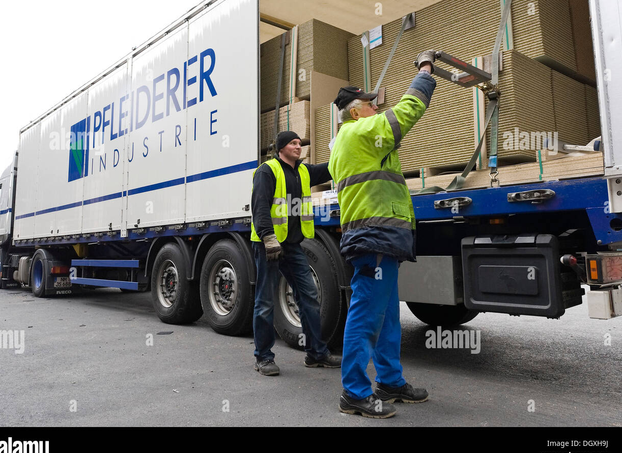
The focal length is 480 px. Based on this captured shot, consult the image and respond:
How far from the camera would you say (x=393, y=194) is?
2.83m

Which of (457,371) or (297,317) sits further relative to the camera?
(297,317)

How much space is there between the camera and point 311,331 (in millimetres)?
3946

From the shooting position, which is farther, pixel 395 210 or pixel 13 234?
pixel 13 234

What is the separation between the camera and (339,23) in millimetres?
5478

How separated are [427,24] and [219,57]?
248 cm

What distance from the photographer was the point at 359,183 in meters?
2.84

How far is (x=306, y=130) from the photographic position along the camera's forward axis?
15.5 ft

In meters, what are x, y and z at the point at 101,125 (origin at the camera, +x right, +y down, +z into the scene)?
(-3.52, -1.69, 7.98)

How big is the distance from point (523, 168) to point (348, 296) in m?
1.79

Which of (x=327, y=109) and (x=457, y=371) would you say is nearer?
(x=457, y=371)

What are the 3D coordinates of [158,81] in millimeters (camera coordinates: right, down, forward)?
(-2094, -1988, 6539)

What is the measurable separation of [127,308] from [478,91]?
702cm

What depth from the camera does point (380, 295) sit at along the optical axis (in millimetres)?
2782

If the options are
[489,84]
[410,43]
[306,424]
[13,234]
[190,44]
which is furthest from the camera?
[13,234]

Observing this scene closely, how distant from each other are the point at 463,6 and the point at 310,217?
6.89 feet

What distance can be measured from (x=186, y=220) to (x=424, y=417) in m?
4.05

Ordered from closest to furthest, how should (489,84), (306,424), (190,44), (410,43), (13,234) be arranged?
(306,424)
(489,84)
(410,43)
(190,44)
(13,234)

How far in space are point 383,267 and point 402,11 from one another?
11.8ft

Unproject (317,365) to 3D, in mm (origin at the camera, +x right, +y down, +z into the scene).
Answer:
(53, 1168, 4004)

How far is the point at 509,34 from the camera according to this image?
359 centimetres

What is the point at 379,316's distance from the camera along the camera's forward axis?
2.78 meters

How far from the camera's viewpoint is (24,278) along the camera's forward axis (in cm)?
1135
